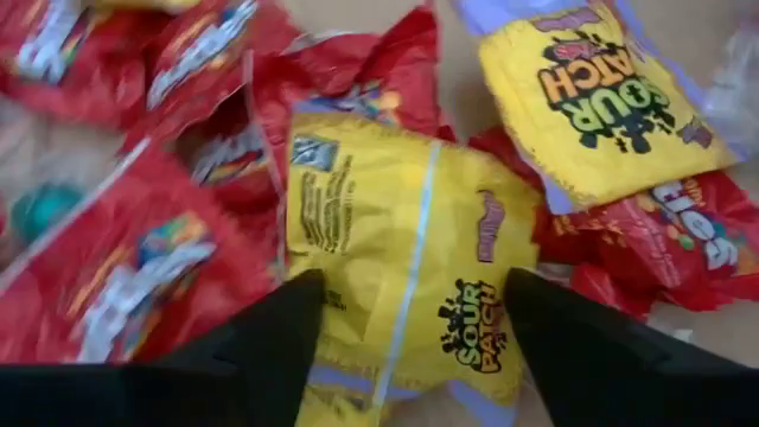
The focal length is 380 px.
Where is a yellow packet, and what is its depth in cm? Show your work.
Pixel: (409, 267)
Edges: (407, 397), (415, 133)
Size in the image = sqrt((415 - 407)**2 + (397 - 133)**2) = 264 px
Physical size ~ 6.7 cm
Depth = focal length * physical size / size in the image = 380 * 6.7 / 264 = 9.6 cm
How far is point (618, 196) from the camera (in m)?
0.09
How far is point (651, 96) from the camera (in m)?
0.10
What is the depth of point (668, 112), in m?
0.10
